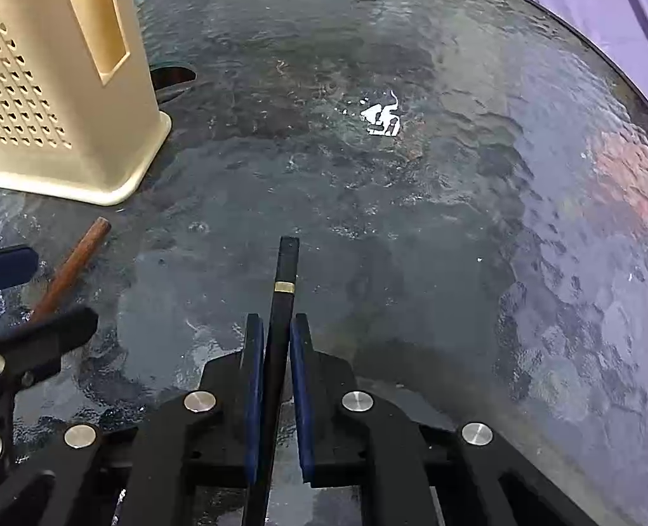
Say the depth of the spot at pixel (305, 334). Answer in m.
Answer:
Roughly 0.111 meters
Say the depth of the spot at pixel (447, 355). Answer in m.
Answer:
Roughly 0.133 meters
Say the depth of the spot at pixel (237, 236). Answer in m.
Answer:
Roughly 0.153 meters
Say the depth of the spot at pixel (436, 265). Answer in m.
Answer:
Roughly 0.151 meters
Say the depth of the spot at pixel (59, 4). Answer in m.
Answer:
Roughly 0.081 meters
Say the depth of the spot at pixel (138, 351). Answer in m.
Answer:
Roughly 0.127 meters
